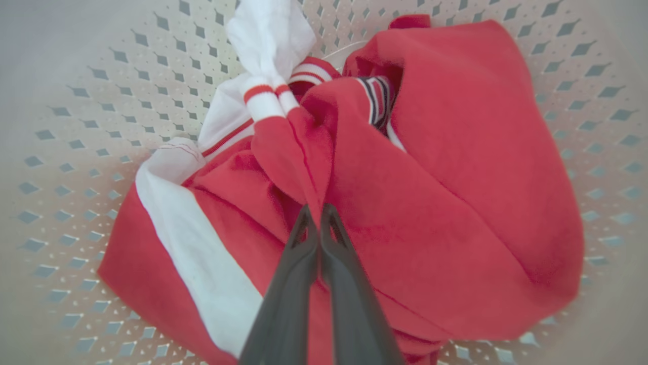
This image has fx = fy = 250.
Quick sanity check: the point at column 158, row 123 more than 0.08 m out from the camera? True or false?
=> true
